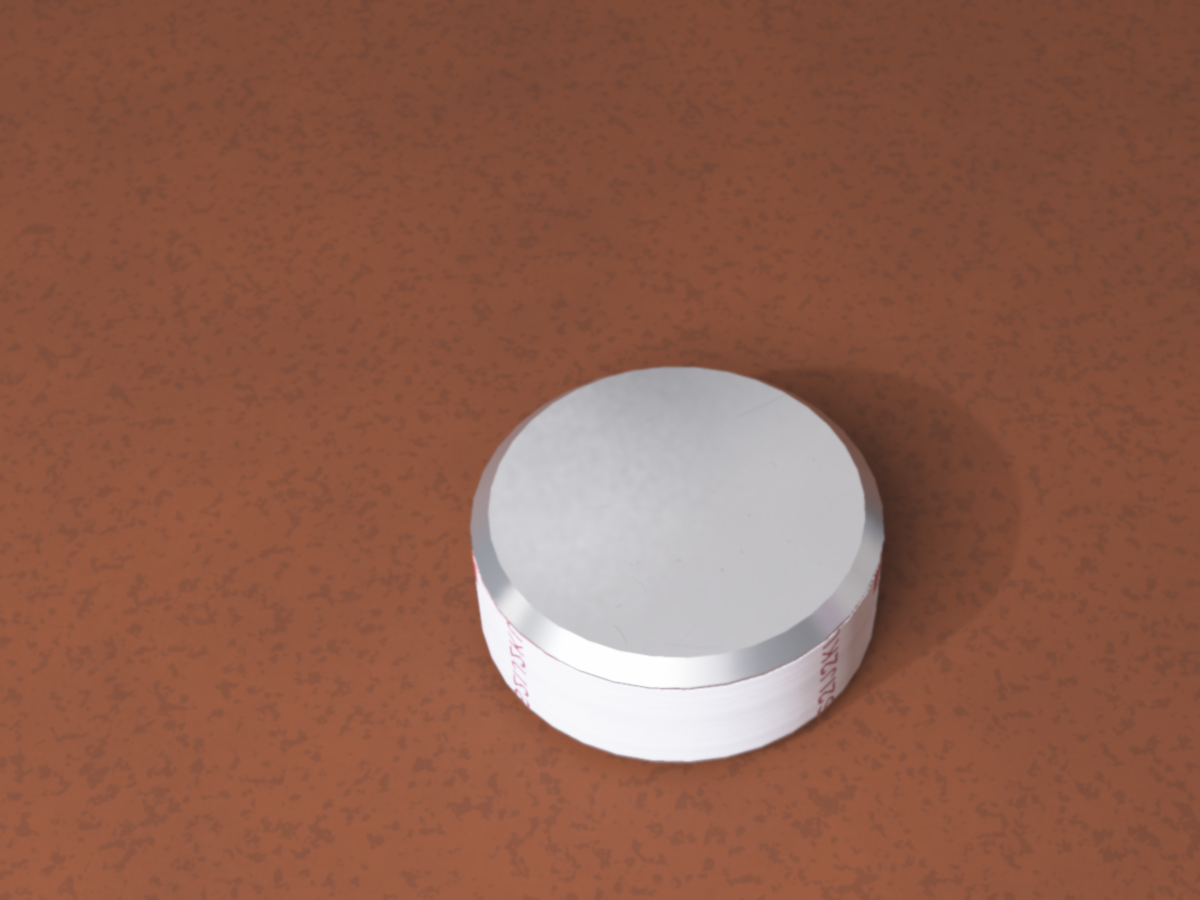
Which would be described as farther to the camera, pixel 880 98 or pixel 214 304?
pixel 880 98

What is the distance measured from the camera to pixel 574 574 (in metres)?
0.400

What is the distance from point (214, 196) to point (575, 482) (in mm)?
168

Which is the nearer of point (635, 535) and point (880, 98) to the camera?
point (635, 535)

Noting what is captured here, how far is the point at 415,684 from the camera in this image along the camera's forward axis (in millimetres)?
426

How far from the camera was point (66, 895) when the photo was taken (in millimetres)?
396

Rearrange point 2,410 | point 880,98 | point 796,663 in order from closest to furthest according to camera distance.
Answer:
point 796,663 → point 2,410 → point 880,98

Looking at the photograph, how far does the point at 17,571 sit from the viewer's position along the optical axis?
0.450 metres

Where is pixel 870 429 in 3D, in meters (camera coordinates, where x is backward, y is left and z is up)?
(-0.469, -0.063, 0.005)

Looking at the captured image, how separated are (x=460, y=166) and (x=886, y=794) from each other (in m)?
0.217

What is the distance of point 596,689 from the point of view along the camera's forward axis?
39.2 cm

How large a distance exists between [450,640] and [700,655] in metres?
0.070

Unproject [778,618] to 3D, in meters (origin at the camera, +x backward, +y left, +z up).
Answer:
(-0.391, -0.035, -0.033)

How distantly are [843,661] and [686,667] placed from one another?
0.127 feet

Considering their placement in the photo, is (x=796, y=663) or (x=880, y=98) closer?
(x=796, y=663)

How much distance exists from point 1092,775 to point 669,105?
9.02 inches

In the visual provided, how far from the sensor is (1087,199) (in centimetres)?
51.8

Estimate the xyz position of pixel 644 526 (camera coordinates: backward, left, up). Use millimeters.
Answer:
(-407, -9, -16)

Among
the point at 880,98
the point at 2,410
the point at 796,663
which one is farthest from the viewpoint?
the point at 880,98

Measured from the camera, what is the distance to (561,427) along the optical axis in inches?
16.76

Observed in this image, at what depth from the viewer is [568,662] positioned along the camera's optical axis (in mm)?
391

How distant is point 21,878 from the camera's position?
15.72 inches
